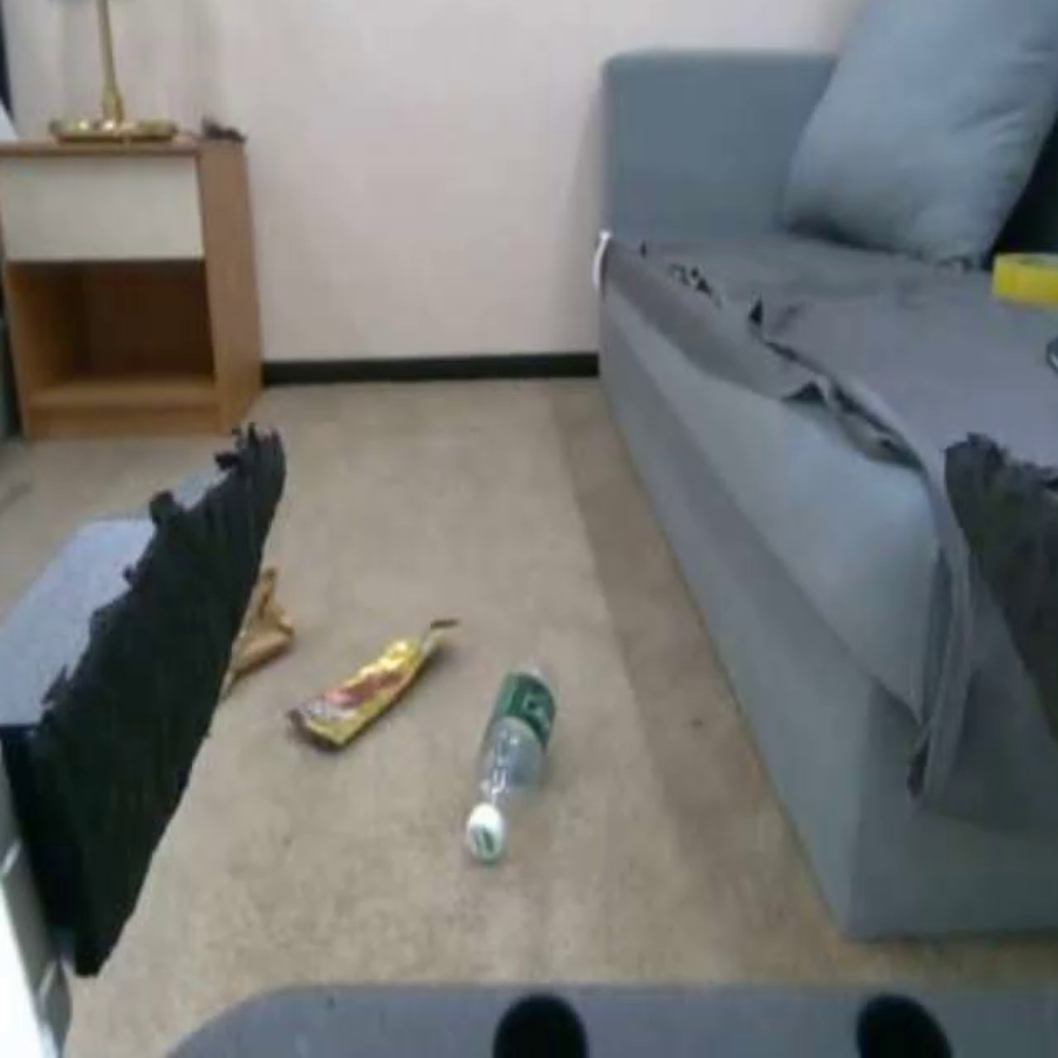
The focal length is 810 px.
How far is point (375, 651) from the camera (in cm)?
99.2
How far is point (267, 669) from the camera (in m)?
0.96
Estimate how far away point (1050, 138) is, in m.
1.28
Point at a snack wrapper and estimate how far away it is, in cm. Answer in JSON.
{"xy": [343, 712], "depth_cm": 86.6}
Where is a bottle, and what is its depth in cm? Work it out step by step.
Pixel: (525, 707)
Endpoints: (479, 758), (542, 773)
Apparent span = √((542 − 479)² + (773 − 758)²) = 65 px
True span ≈ 6.4 cm
Distance from the camera = focal length × true span / apparent span = 810 × 6.4 / 65 = 79.8 cm
